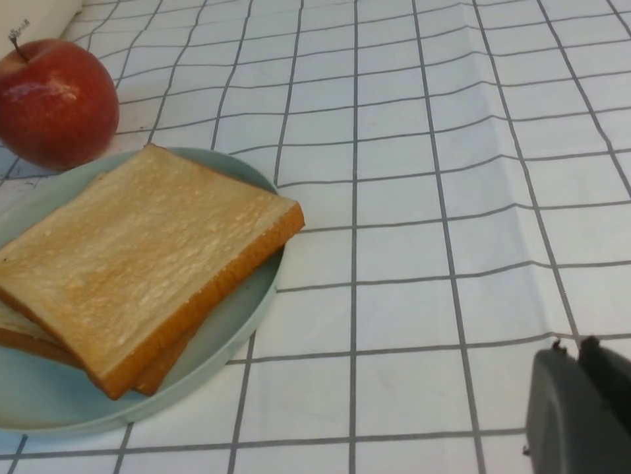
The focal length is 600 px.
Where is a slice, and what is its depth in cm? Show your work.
Pixel: (118, 272)
Endpoints: (46, 332), (221, 174)
Span in the image = √((221 − 46)² + (332 − 174)²) = 236 px
Physical span ≈ 11.1 cm
Distance = focal length × physical span ÷ span in the image = 600 × 11.1 ÷ 236 = 28.2 cm
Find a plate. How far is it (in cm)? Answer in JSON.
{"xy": [18, 393], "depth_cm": 27.0}
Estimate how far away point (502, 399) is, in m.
0.236
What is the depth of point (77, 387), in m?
0.268
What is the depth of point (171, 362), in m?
0.262
